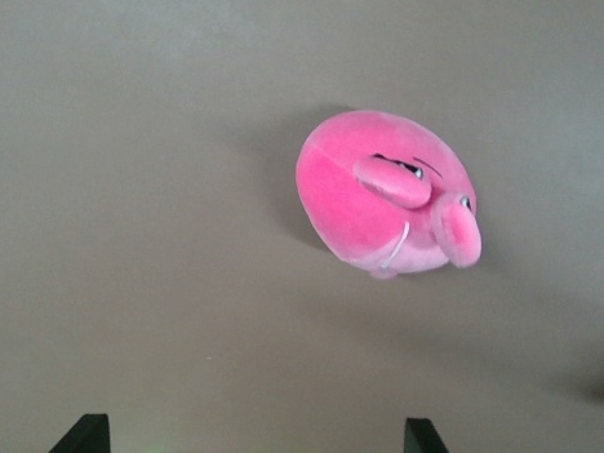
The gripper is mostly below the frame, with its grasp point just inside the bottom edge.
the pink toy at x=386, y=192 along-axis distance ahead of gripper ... 22.1 centimeters
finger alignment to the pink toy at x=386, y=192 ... Right 8.3 centimeters and up 9.3 centimeters
